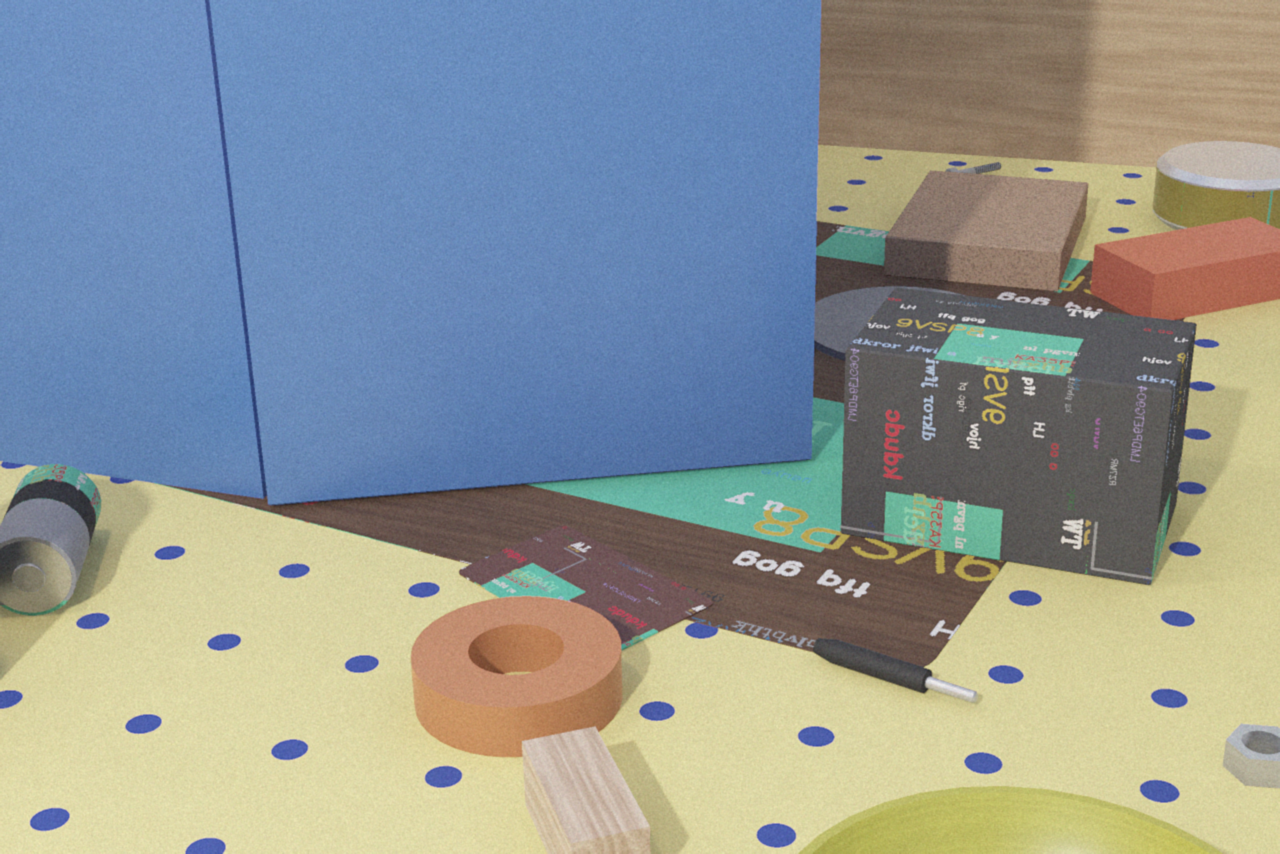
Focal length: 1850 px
Straight-line distance, the spot at pixel (163, 295) to the can at (1217, 184): 584 mm.
The distance between the lens and the block at (1190, 269) is 913 mm.
From the viewpoint of this photo, the nut at (1254, 755) is 567 mm away.
From the block at (1190, 269) to the spot at pixel (638, 134) it is 342 mm.
